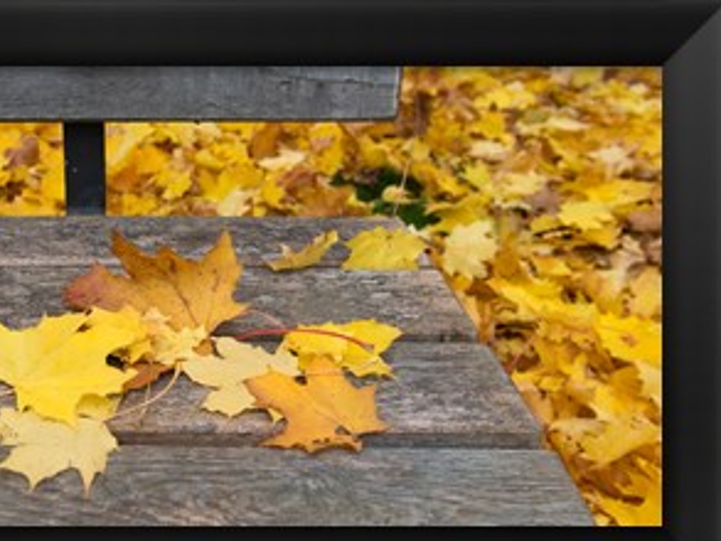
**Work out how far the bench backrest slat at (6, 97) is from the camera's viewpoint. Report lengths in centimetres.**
The camera is separated from the bench backrest slat at (6, 97) by 223.2 centimetres.

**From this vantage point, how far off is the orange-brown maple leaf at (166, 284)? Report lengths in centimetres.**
The distance from the camera to the orange-brown maple leaf at (166, 284) is 172.8 centimetres.

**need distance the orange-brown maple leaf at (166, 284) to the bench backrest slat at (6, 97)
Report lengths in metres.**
Measured in 3D, the distance from the orange-brown maple leaf at (166, 284) to the bench backrest slat at (6, 97) is 0.593 metres.

